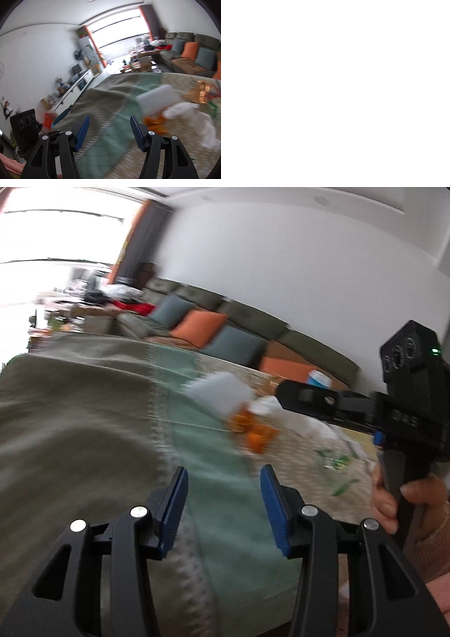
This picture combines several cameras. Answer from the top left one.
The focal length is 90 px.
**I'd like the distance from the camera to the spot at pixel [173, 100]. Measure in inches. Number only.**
6.8

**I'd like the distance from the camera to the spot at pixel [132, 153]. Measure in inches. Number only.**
5.3

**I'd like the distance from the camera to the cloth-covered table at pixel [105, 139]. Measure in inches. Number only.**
7.2

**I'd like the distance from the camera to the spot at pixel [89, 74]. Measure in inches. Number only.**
108.6

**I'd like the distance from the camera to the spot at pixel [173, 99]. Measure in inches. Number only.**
6.8

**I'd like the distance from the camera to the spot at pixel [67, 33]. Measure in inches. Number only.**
93.6

